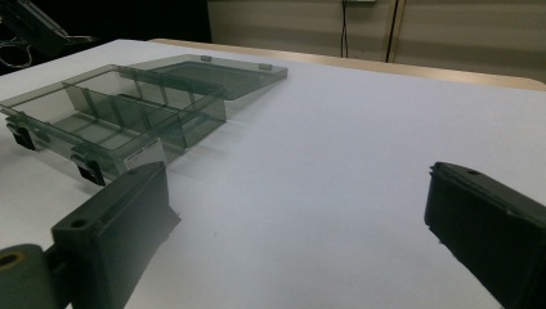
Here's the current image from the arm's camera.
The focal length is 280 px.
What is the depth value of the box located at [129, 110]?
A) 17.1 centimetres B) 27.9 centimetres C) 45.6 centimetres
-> B)
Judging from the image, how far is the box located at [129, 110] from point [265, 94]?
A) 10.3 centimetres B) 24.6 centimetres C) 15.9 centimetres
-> C)
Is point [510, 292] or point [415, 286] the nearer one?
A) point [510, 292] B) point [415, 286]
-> A)
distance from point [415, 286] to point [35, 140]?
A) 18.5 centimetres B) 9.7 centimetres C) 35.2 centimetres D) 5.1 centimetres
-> C)
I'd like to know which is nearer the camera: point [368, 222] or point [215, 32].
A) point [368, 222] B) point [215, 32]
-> A)
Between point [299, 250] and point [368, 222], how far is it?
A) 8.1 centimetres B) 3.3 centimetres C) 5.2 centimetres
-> C)
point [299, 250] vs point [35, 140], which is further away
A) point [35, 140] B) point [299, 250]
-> A)
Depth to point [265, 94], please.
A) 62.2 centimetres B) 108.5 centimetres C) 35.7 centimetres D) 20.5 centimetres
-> C)
